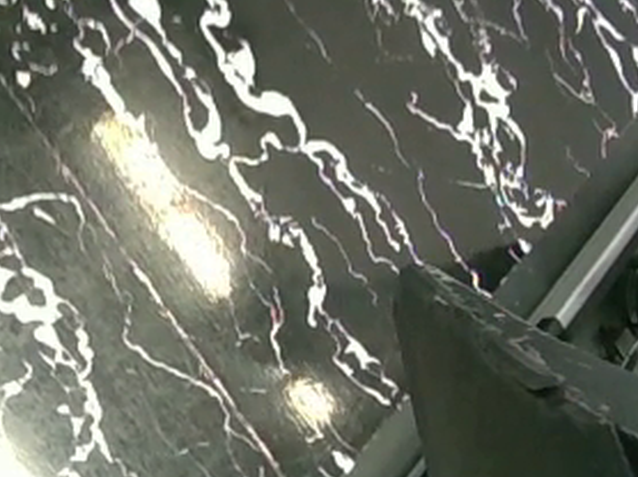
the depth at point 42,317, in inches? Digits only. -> 15.4
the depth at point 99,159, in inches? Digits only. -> 16.4
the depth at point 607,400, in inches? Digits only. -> 3.7
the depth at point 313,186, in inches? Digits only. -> 19.4
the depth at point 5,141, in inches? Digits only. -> 15.4
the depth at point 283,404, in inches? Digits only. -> 18.1
